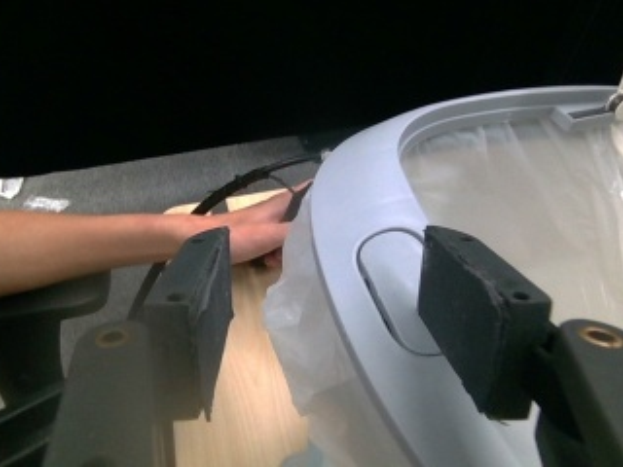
Please determine whether the spot at pixel (520, 59) is closer to the camera than the liner at pixel (511, 185). -> no
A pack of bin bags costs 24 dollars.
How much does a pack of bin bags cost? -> 24 dollars
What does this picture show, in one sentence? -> It shows a dark gripper over the curved rim of a bag-lined plastic container while someone's hand reaches in beside it.
is the spot at pixel (365, 41) closer than 500 mm to the camera -> no
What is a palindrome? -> A palindrome is a word or phrase that reads the same forwards and backwards, such as "level".
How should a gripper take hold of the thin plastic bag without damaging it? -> Pinch a gathered fold of it gently and move slowly so the thin plastic doesn't tear.
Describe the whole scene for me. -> A pale grey plastic rim with a translucent bag fitted over it fills the right side, between the dark jaws of a gripper. On the left, a person's bare arm reaches in over a light wooden surface, near a black cable. Grey carpet shows behind, and the top of the view is very dark.
